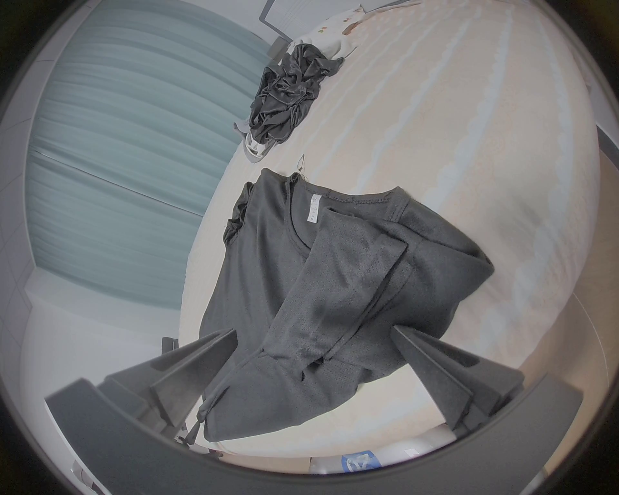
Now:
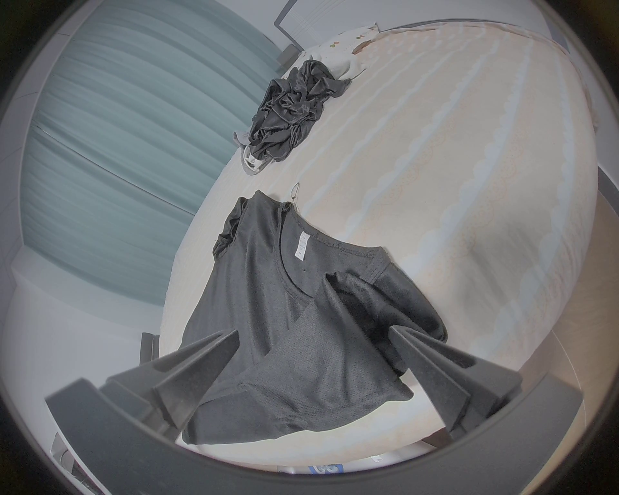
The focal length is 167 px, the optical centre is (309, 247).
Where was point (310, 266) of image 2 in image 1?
[325, 225]
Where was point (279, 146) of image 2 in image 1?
[280, 127]
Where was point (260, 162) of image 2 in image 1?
[263, 147]
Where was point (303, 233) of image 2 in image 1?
[313, 196]
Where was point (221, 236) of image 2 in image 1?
[230, 221]
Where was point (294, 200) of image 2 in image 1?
[301, 171]
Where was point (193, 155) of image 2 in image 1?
[195, 157]
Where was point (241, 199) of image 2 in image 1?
[247, 184]
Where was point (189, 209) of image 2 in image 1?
[196, 211]
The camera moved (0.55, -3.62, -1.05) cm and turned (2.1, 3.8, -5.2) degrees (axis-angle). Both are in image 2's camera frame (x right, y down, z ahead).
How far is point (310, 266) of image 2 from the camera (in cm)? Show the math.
Match in image 1: (325, 225)
Lens distortion: small
Without the rotation = (325, 225) rotated by (-2.1, -3.8, 5.2) degrees = (315, 232)
Shift in y = 232 - 266 = -34 px
Pixels from centre = 232 - 247 = -15 px
Depth = (focal length * move down - pixels from centre * move ahead) / shift = (167 * (-3.62) - (-15) * (-1.05)) / (-34) = (-604.54 - 15.75) / (-34) = -620.29 / (-34) = 18.2 cm
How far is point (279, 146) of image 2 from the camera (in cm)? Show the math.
Match in image 1: (280, 127)
Lens distortion: too large to triangulate
Depth: about 34.8 cm
